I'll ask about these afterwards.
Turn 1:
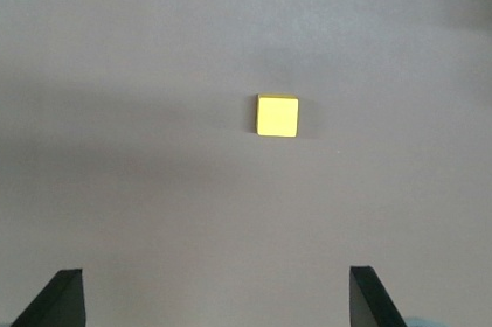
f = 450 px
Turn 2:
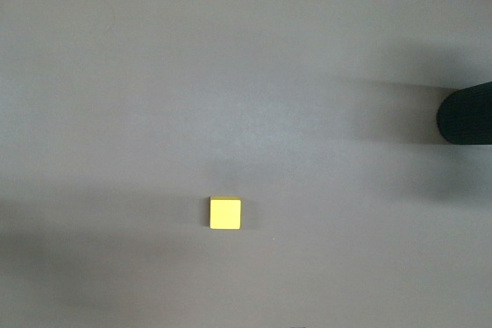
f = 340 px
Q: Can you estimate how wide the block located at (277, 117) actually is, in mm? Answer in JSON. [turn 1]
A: {"estimate_mm": 54}
